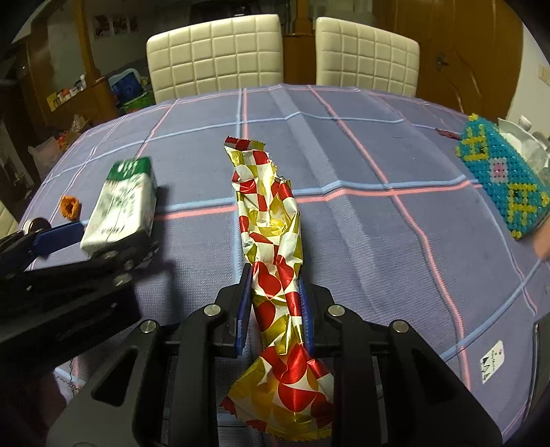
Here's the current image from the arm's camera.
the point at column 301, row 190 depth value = 19.7 cm.
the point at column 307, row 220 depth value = 17.4 cm.
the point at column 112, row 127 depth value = 36.1 cm.
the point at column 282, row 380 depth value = 6.8 cm.
